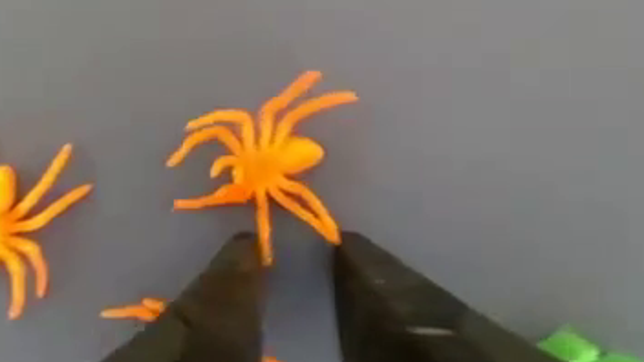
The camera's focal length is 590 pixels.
- Please tell me the depth of the point at x=333, y=216 as seen from the camera. (Unit: cm)
- 11.6 centimeters
- How far away does the point at x=10, y=326 sit from the point where this was shot (cm)?
- 10.7 centimeters
- Say which is nearer to the lens: the point at x=11, y=187 or the point at x=557, y=165.
- the point at x=11, y=187
